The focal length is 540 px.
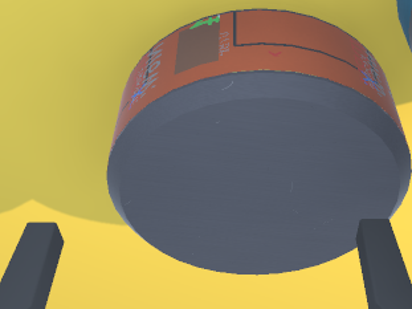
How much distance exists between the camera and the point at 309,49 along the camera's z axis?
13.0 centimetres

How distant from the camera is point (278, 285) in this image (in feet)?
0.827

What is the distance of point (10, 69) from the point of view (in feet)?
0.538

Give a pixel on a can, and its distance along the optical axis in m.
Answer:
(257, 143), 0.133 m

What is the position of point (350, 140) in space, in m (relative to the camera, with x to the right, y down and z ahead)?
(0.036, -0.003, 0.131)

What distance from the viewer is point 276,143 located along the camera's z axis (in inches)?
5.23

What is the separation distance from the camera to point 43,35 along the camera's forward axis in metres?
0.154

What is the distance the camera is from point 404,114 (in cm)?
17.1

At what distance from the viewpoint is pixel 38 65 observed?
16.2 centimetres

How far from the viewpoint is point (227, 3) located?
0.473ft
